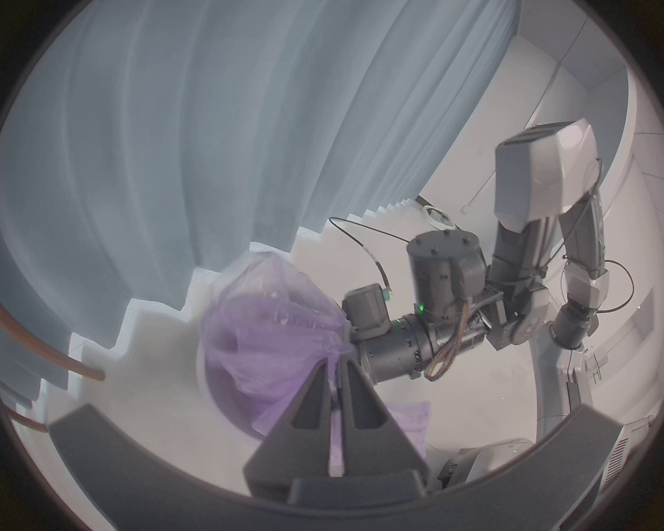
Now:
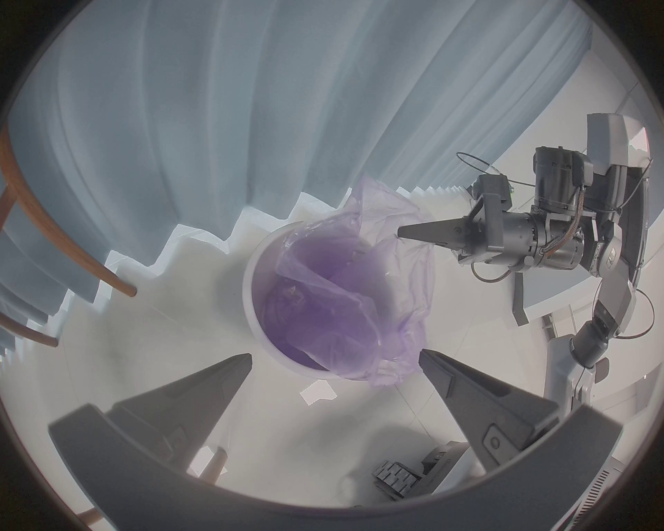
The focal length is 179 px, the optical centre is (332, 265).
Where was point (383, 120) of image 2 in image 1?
[318, 158]
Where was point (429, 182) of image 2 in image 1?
[378, 203]
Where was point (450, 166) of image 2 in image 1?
[395, 182]
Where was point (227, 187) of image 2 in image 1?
[170, 258]
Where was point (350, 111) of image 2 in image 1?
[284, 155]
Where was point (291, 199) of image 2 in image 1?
[239, 255]
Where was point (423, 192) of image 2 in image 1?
[374, 213]
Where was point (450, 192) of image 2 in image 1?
[400, 206]
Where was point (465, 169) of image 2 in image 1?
[410, 182]
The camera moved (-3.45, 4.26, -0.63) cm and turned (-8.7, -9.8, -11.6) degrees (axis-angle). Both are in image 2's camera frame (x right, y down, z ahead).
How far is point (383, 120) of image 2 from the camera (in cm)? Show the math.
Match in image 1: (318, 158)
Lens distortion: too large to triangulate
Depth by eye ≈ 34.4 cm
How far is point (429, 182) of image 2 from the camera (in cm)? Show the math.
Match in image 1: (378, 203)
Lens distortion: too large to triangulate
Depth by eye ≈ 94.4 cm
